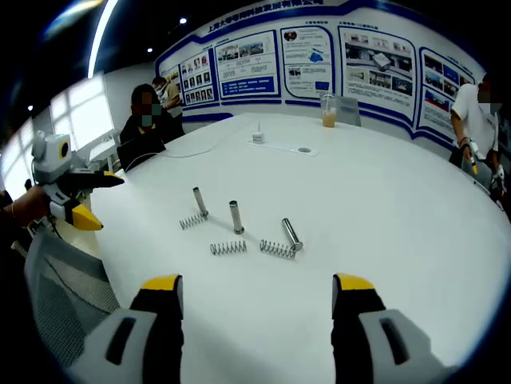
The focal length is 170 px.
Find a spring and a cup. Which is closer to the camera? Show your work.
Spring: pixel (233, 247), depth: about 23.8 cm
Cup: pixel (329, 102), depth: about 68.2 cm
Comparison: 23.8 < 68.2
Answer: spring
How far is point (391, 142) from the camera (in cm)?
61.3
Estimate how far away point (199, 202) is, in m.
0.28
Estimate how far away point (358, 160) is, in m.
0.45
